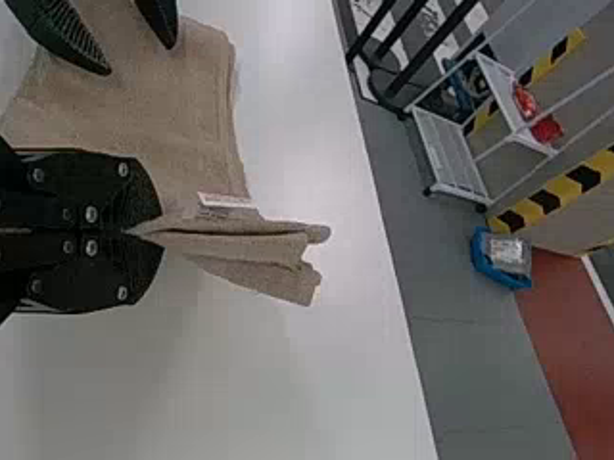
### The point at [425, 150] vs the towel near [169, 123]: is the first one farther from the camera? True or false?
true

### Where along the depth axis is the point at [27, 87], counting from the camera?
31.1cm

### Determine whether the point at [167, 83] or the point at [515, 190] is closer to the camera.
the point at [167, 83]

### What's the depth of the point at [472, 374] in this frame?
157.4cm

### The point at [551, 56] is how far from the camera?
203.6cm

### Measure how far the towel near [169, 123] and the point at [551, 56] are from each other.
226.4cm

